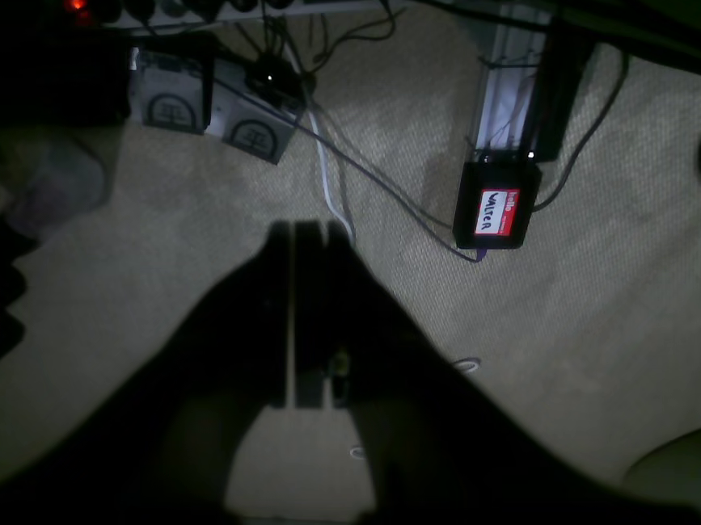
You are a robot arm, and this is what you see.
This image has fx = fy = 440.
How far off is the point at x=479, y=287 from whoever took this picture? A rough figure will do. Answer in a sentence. That's 706 millimeters.
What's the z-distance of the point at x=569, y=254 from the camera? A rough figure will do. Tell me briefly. Around 670 millimeters.
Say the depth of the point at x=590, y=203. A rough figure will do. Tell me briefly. Looks like 629 millimeters.
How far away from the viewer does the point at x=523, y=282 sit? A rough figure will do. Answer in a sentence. The depth is 698 millimeters.
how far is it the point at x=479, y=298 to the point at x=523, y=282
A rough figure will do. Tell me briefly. Approximately 68 millimeters.
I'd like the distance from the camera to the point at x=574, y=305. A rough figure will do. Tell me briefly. Somewhere near 718 millimeters.
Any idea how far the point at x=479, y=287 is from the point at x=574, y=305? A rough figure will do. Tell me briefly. approx 150 millimeters
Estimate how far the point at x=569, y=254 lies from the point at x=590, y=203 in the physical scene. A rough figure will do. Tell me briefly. About 79 millimeters, straight-line.
